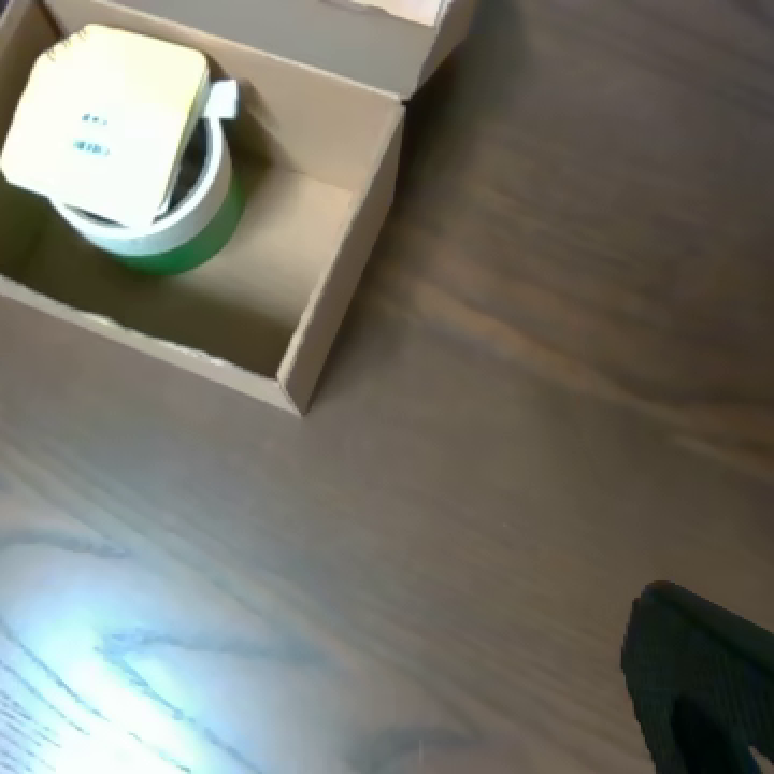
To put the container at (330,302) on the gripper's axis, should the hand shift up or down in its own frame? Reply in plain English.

To aim directly at the container at (330,302), the end effector must shift, in its own frame, down.

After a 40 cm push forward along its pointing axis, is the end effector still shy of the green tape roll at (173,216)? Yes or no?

no

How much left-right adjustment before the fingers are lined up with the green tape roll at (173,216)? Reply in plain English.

5.5 cm left, roughly.

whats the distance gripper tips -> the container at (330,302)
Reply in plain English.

The fingertips are 22.9 cm from the container at (330,302).

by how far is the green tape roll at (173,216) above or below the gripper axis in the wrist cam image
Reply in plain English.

Moving 0.9 cm up aligns it.

